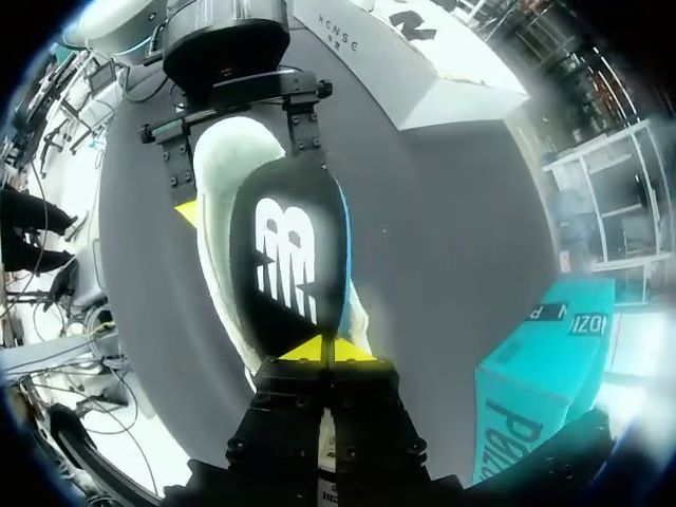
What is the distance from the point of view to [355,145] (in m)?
0.222

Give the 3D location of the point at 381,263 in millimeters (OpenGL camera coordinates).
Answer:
(49, -7, -214)

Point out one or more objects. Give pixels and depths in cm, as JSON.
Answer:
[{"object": "insole", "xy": [287, 265], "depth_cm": 10.5}]

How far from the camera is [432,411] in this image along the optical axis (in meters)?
0.209

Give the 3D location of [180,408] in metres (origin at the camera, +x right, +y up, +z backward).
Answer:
(-0.172, -0.173, -0.165)

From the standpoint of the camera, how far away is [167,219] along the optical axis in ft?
0.604

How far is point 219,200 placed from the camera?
0.380 feet

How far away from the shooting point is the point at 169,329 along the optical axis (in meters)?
0.175

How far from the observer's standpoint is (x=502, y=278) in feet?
0.791

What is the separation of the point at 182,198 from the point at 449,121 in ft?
1.117

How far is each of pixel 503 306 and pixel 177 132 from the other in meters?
0.402

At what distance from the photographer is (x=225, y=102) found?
11.0 centimetres

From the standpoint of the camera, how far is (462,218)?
0.236 metres

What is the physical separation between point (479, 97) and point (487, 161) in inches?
4.18

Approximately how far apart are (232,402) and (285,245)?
0.190 meters

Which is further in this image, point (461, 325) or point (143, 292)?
point (461, 325)

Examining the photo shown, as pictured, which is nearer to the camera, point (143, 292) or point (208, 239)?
point (208, 239)

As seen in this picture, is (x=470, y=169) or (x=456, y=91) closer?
(x=456, y=91)
